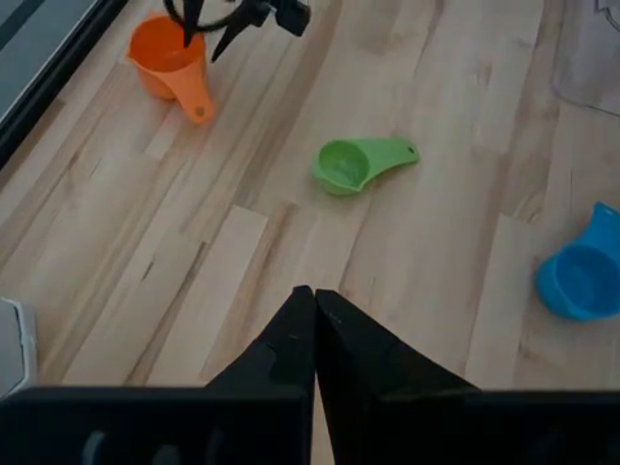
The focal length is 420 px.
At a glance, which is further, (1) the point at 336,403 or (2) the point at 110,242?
(2) the point at 110,242

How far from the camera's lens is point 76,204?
0.42 meters

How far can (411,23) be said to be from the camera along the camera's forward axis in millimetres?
574

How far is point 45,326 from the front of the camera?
377 millimetres

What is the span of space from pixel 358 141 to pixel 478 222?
0.524 feet

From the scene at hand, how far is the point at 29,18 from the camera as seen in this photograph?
163.5 centimetres

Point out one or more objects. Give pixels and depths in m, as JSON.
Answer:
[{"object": "orange cup", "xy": [164, 58], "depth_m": 0.480}, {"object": "light blue cup", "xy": [584, 274], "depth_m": 0.435}, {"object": "green measuring cup", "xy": [351, 164], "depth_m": 0.464}]

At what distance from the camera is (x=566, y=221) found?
48.7 centimetres

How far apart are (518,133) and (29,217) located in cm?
56.5

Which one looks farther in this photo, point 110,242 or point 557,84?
point 557,84

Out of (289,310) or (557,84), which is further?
(557,84)

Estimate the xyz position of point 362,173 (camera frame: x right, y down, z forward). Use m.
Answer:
(0.055, -0.062, 0.452)

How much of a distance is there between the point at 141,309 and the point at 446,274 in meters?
0.31

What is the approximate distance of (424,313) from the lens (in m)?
0.43

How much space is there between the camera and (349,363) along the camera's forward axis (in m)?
0.07

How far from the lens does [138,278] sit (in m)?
0.41

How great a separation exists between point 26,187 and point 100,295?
0.15 metres

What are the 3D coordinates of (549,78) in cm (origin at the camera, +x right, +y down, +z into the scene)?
(30.9, -20.0, 56.4)
